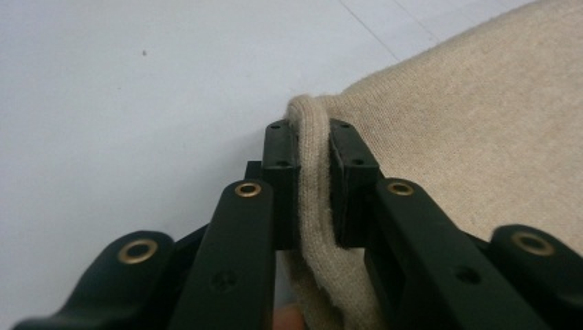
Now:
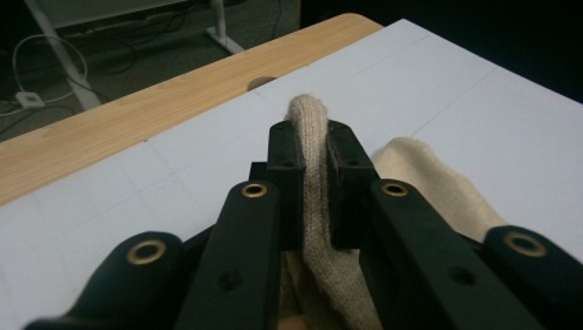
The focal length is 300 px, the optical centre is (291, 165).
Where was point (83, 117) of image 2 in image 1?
out of view
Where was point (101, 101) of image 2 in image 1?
out of view
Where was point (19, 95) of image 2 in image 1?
out of view
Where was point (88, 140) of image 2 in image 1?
out of view
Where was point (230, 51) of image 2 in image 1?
out of view
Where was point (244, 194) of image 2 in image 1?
on the gripper
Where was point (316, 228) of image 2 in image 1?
moved
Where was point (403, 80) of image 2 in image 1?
out of view
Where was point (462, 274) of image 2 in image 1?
on the gripper
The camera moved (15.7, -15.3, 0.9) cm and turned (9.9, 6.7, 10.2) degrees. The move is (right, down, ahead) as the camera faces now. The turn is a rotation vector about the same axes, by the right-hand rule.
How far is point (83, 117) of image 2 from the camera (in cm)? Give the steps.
Same point in image 1: out of view, so can't triangulate
Depth ≈ 31.3 cm
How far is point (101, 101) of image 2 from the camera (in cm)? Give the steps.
Same point in image 1: out of view, so can't triangulate
Depth ≈ 128.4 cm
